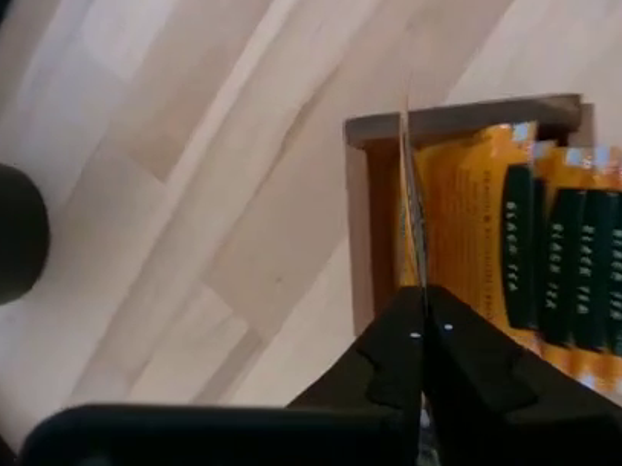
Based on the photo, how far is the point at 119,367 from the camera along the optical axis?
10.79 inches

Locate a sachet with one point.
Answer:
(405, 197)

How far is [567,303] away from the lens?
0.415ft

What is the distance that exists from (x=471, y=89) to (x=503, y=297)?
0.342 feet

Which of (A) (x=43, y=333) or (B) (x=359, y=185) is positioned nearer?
(B) (x=359, y=185)

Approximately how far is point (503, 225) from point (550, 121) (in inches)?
1.24

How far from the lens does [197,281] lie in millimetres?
252

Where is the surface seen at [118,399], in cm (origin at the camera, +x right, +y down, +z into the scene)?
(-10.2, 8.9, 27.6)

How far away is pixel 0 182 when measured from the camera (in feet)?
0.90

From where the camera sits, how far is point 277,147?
0.23 metres

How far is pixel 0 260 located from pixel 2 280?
0.01 m

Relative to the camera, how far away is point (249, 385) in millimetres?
243

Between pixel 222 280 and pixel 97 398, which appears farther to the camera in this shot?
pixel 97 398

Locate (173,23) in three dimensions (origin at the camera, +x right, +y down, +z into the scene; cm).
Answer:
(-6.7, -10.4, 25.0)

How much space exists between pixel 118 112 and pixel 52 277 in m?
0.10

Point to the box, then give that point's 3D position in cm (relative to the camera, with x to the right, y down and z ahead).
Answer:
[364, 205], at (1.8, -0.9, 16.6)

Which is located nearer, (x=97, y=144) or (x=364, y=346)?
(x=364, y=346)

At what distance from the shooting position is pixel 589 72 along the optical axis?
6.97 inches

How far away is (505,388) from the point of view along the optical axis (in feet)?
0.20
